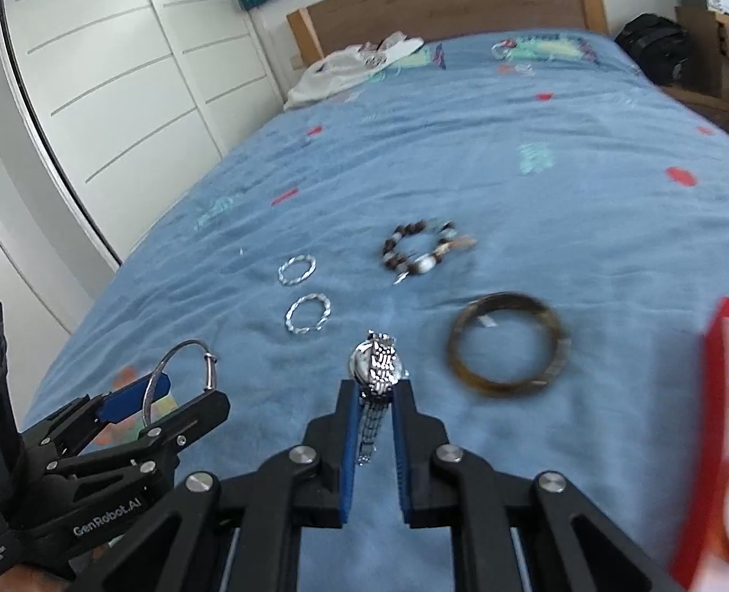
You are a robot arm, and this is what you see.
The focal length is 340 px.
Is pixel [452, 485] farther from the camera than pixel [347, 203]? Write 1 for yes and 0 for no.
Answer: 0
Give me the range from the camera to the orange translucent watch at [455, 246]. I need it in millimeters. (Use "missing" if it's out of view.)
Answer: missing
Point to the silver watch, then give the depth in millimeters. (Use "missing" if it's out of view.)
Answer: [375, 371], 126 millimeters
